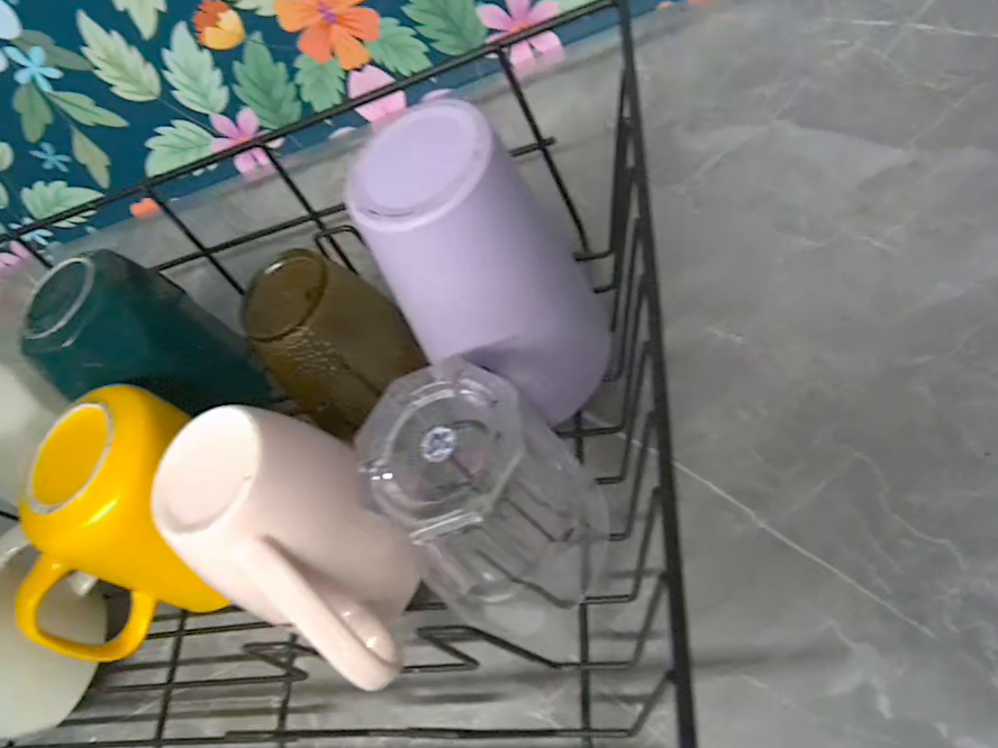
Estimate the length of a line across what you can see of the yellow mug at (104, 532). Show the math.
Real size: about 12.3 cm
Edges: (75, 403), (132, 653)
Apparent size = sqrt((132 - 75)^2 + (653 - 403)^2) = 256 px
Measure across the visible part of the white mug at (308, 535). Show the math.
Real size: about 11.6 cm
Edges: (172, 443), (406, 602)
Apparent size = sqrt((406 - 172)^2 + (602 - 443)^2) = 283 px
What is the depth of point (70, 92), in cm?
59.6
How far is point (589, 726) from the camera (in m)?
0.295
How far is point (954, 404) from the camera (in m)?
0.314
